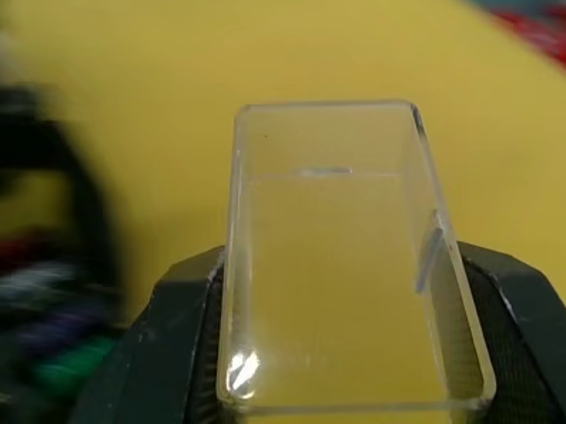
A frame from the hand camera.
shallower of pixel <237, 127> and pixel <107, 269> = Pixel <237, 127>.
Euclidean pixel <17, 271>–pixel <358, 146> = 109 millimeters.
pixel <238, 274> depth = 84 millimeters.
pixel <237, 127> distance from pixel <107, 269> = 88 millimeters.
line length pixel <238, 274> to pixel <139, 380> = 26 millimeters.
